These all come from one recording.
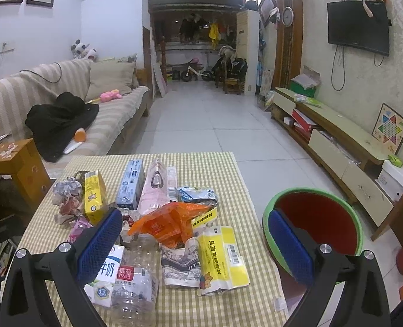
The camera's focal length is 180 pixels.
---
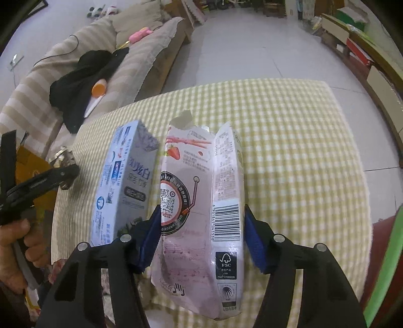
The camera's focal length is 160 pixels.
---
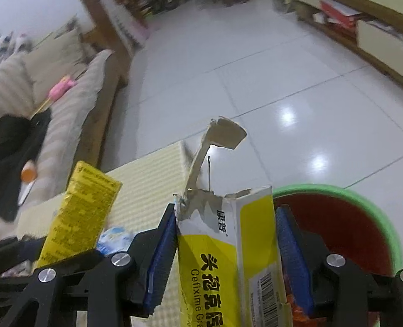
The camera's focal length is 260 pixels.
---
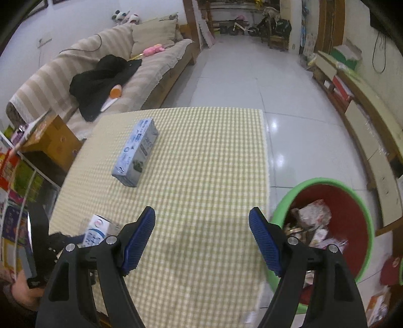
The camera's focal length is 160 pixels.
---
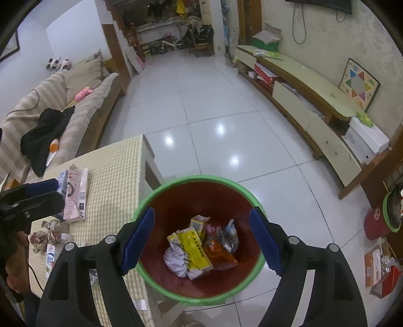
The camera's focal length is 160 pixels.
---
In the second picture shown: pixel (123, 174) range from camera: 0.13 m.
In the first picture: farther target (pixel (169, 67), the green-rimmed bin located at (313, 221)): Pixel (169, 67).
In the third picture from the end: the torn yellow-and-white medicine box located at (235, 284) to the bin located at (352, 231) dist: 0.28 m.
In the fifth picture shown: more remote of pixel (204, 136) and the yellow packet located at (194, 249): Pixel (204, 136).
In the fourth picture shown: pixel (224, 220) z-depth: 0.24 m.
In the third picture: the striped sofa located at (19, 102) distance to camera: 1.37 m.
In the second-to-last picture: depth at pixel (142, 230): 0.09 m.
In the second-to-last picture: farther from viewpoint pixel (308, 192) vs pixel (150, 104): Pixel (150, 104).
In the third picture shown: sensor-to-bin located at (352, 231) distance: 0.30 m.
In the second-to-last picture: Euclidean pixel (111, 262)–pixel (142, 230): 0.03 m.
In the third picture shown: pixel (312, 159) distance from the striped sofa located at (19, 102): 1.76 m.
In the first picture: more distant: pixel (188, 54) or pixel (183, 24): Pixel (188, 54).
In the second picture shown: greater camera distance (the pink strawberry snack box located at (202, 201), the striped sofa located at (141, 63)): The striped sofa.
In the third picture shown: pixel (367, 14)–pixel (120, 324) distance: 1.45 m.
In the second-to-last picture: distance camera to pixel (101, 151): 0.36 m.
